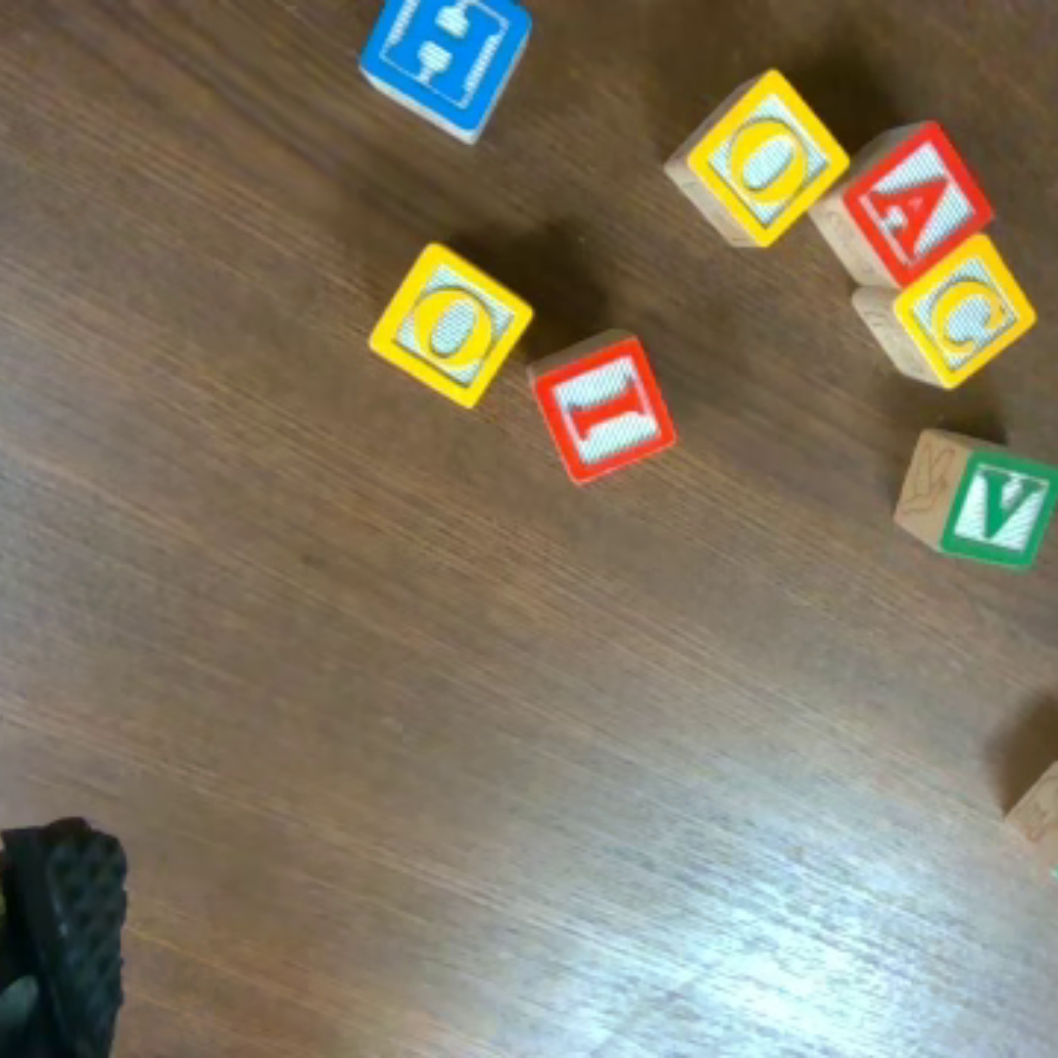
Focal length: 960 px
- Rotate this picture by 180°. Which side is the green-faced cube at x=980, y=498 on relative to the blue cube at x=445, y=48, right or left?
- left
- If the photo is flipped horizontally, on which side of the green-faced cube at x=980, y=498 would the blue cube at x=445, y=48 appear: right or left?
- right
